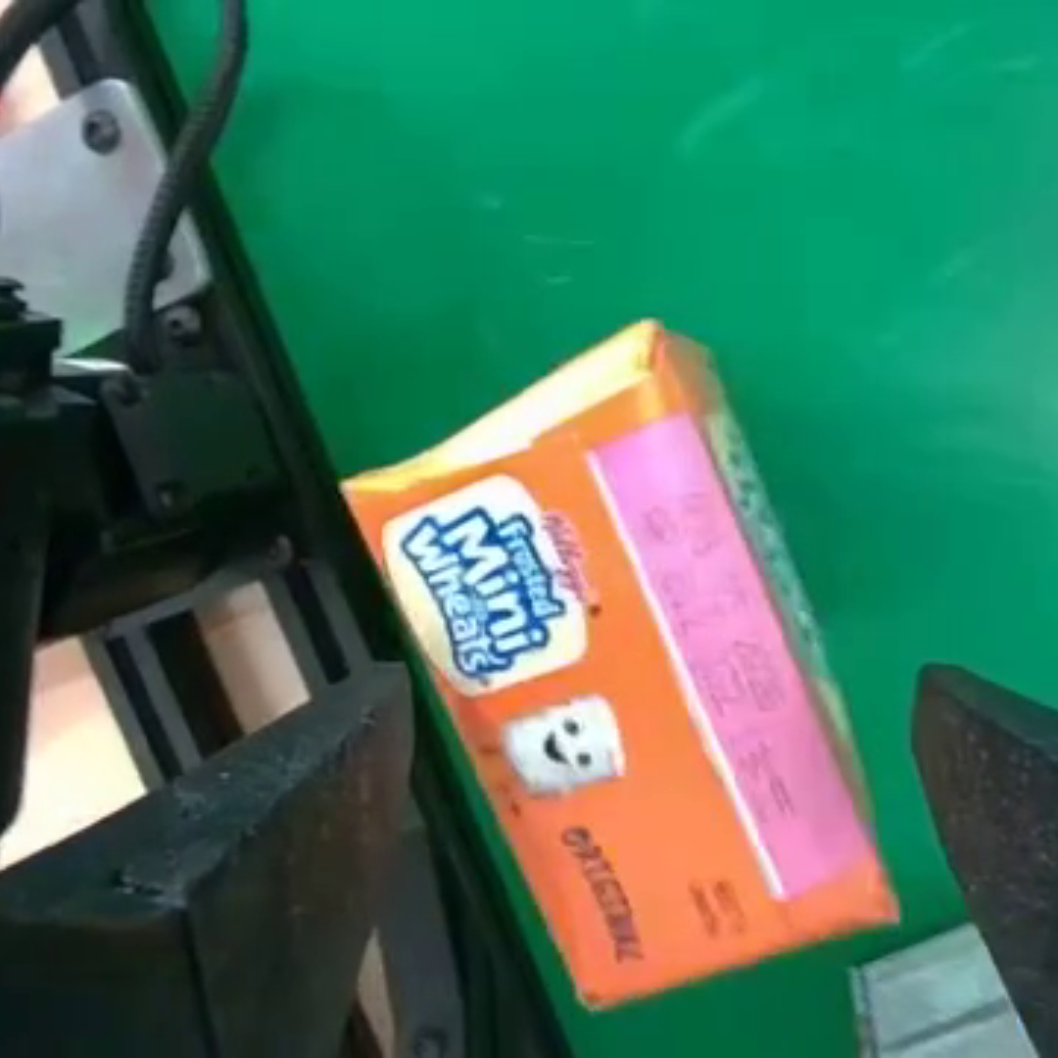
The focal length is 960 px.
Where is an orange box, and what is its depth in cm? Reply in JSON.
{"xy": [574, 533], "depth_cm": 9.7}
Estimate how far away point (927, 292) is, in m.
0.207
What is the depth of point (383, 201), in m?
0.219
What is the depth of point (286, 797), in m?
0.072
